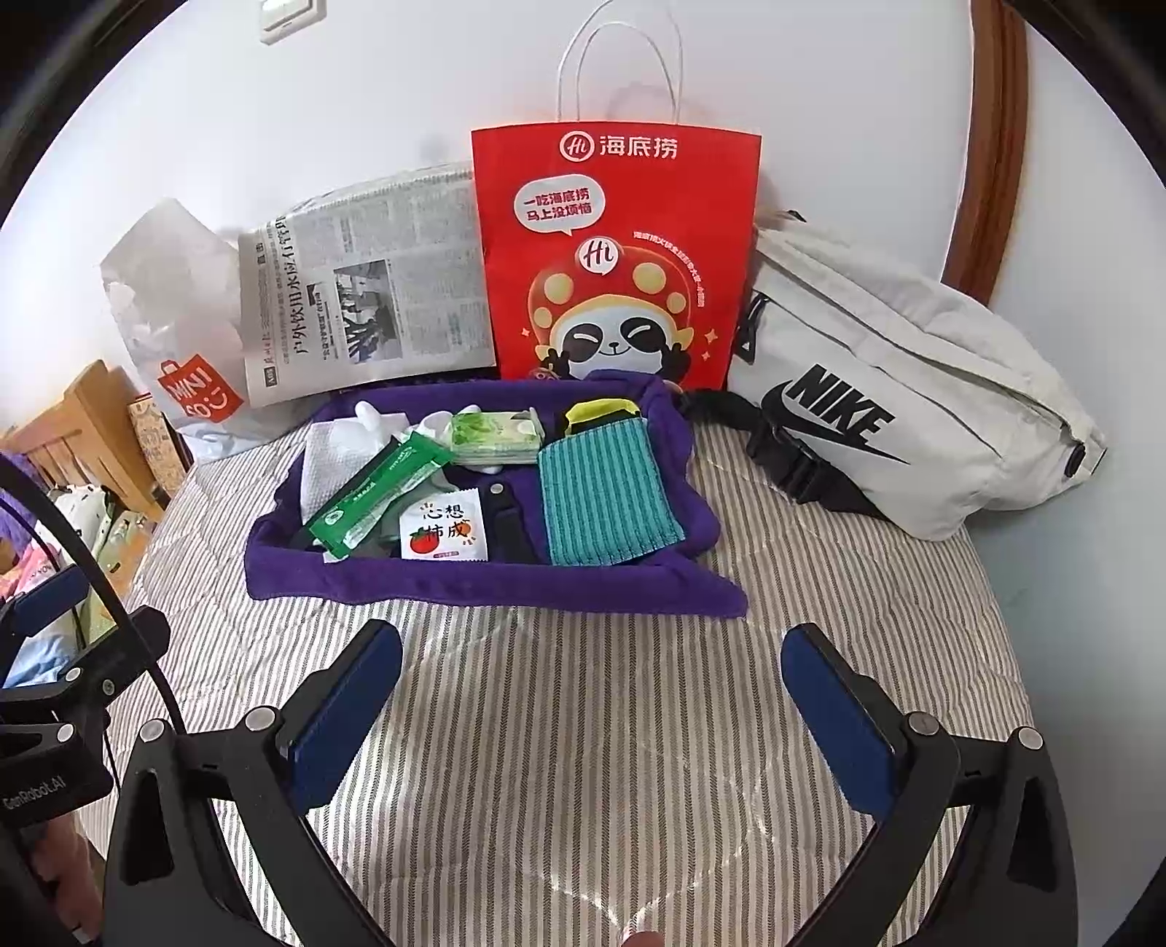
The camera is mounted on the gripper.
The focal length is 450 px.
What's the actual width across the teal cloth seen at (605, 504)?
approximately 8.6 centimeters
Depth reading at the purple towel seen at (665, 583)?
approximately 28.0 centimeters
